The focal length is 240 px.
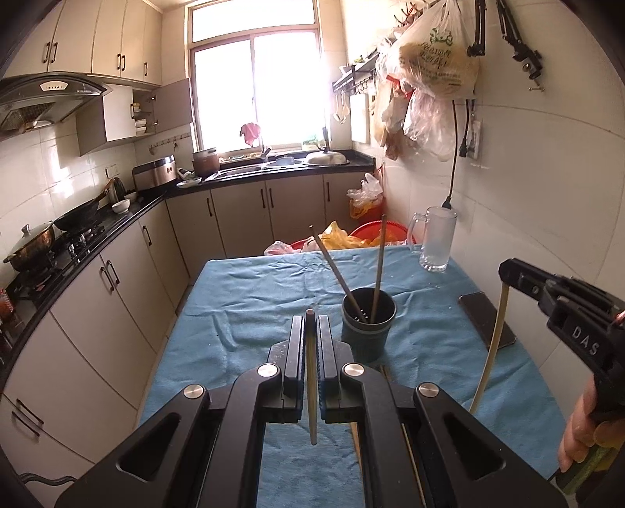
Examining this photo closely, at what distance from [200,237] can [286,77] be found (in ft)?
4.99

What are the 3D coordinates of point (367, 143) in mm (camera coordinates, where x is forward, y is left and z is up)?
(1512, -394, 817)

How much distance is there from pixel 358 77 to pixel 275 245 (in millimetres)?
1214

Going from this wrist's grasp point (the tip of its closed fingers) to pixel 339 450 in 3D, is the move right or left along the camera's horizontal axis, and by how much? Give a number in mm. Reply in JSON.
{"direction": "right", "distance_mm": 38}

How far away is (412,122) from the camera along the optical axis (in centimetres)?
64.3

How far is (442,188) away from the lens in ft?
2.54

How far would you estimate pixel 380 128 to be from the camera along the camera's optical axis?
1.00 meters

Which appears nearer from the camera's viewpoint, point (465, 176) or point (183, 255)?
point (465, 176)

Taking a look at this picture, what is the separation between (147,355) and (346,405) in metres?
1.42

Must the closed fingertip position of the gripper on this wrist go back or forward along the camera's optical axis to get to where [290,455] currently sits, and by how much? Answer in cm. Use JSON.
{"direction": "forward", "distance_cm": 10.8}

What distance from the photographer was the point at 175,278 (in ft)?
5.06

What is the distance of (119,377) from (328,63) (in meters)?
2.52

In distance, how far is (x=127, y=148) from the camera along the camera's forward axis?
1500 millimetres

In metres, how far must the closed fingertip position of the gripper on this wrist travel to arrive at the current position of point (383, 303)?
0.27

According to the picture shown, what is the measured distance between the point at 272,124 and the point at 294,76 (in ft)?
1.64

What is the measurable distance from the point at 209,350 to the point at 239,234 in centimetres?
131.8

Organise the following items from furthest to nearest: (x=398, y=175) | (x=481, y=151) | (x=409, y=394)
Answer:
(x=398, y=175) → (x=481, y=151) → (x=409, y=394)

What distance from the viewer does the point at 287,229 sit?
1643mm

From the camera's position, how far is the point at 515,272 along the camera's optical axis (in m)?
0.13

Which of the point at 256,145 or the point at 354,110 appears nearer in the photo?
the point at 354,110

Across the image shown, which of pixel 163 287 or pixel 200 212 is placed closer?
pixel 163 287

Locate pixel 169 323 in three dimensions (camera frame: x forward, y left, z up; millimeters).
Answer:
(1359, 937, -420)

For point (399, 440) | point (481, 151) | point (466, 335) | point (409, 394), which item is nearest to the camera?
point (399, 440)

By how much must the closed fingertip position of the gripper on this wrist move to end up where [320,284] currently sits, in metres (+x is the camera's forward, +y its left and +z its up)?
(0.429, -0.021, -0.021)

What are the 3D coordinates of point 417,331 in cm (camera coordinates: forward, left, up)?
(41.4, -20.3, -13.5)

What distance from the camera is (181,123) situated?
1609 millimetres

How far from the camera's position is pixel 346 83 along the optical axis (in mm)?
1279
